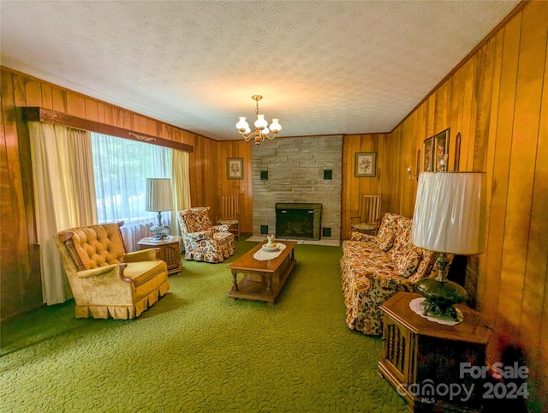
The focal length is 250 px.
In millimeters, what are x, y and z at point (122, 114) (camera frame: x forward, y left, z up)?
(3869, 2317, 1404)

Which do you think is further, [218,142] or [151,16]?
[218,142]

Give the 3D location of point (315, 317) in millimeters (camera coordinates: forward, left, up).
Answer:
(2658, -435, -1162)

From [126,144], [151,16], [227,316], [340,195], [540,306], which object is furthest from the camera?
[340,195]

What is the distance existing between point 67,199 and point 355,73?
142 inches

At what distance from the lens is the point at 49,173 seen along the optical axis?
112 inches

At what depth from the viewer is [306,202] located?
249 inches

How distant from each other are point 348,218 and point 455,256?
12.8ft

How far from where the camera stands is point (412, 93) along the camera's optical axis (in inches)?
127

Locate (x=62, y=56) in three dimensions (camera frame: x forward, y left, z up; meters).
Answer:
(2.27, 1.90, 1.35)

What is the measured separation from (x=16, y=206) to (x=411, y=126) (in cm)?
531

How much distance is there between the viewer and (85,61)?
2352 mm

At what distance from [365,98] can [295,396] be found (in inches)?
134

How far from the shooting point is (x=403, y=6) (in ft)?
5.26

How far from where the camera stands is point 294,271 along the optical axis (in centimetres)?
403

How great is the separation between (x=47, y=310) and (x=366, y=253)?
151 inches

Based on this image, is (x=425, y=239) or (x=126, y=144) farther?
(x=126, y=144)

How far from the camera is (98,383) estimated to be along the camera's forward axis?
1812 millimetres

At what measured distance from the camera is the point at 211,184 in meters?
6.71

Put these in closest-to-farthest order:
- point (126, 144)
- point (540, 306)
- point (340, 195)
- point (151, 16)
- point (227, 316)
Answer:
point (540, 306), point (151, 16), point (227, 316), point (126, 144), point (340, 195)

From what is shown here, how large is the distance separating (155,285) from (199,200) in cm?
332

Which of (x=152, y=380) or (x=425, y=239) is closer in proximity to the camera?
(x=425, y=239)

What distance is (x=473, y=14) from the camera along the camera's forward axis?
1.69 metres
